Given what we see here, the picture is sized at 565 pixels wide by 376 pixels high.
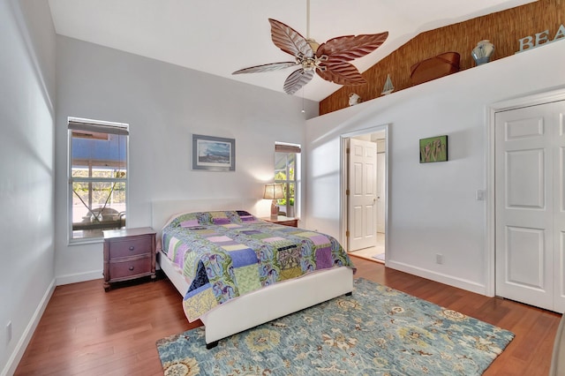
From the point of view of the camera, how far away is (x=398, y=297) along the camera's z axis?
2.73 m

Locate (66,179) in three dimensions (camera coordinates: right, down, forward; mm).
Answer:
(-2571, -100, 3092)

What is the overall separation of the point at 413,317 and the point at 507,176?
1.78m

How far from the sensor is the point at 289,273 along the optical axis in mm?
2320

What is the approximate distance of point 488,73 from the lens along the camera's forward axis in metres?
2.78

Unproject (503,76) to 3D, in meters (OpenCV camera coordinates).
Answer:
(2.28, -1.15, 2.67)

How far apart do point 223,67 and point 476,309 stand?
430 centimetres

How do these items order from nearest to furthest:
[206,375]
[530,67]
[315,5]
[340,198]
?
[206,375] → [530,67] → [315,5] → [340,198]

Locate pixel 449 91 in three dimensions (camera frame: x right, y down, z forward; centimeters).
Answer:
(200, -115, 310)

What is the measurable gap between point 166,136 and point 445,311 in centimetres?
391

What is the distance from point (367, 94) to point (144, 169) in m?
3.68

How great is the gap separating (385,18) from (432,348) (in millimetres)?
3624

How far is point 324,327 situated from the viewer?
2.16 meters

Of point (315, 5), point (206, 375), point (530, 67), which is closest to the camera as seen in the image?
point (206, 375)

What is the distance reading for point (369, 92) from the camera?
4375 millimetres

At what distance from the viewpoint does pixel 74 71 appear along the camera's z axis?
309cm

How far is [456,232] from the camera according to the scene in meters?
3.05

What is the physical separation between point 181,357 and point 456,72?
3.98m

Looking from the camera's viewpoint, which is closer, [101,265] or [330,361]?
[330,361]

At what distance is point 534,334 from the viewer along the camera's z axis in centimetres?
208

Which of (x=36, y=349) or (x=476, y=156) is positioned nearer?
(x=36, y=349)

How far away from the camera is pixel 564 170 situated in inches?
93.7

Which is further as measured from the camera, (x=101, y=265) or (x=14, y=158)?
(x=101, y=265)
